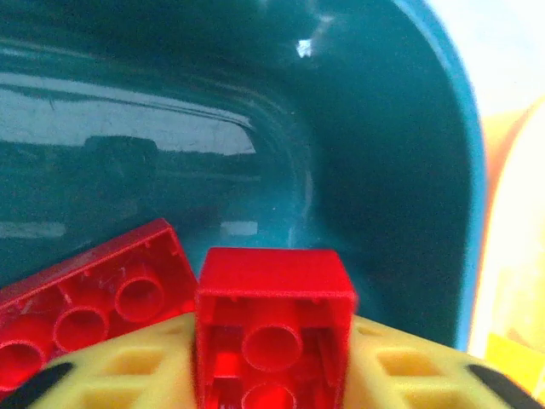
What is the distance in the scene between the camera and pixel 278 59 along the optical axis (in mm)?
90

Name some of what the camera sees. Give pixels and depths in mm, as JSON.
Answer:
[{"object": "red brick", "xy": [274, 342], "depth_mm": 72}]

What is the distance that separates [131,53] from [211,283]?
0.068 m

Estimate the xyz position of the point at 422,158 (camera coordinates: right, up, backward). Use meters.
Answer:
(0.041, 0.013, -0.088)

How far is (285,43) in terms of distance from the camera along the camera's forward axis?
8.3 centimetres

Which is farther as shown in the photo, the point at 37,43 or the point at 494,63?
the point at 494,63

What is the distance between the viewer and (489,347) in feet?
0.534

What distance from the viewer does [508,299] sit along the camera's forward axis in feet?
0.655

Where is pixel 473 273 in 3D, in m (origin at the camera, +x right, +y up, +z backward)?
(0.053, -0.017, -0.085)

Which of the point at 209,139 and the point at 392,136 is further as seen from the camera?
the point at 209,139

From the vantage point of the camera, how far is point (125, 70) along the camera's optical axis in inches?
3.82

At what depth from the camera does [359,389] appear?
0.063 meters

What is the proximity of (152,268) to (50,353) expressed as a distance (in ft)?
0.106

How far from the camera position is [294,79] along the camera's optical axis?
0.320 feet

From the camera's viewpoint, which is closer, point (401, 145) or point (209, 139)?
point (401, 145)

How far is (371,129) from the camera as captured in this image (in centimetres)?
9.5

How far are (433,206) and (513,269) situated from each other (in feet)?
0.508
